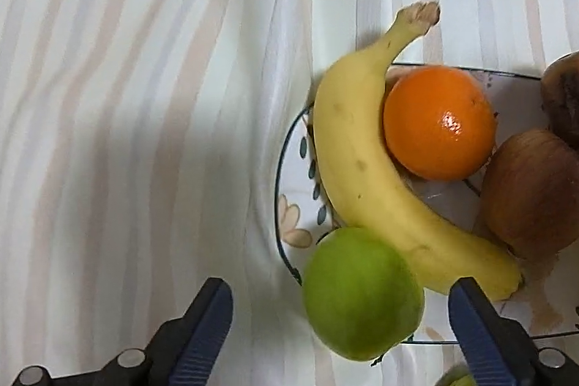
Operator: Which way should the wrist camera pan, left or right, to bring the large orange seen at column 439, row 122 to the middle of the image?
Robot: Right.
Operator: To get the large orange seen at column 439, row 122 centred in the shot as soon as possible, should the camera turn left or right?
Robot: Right.
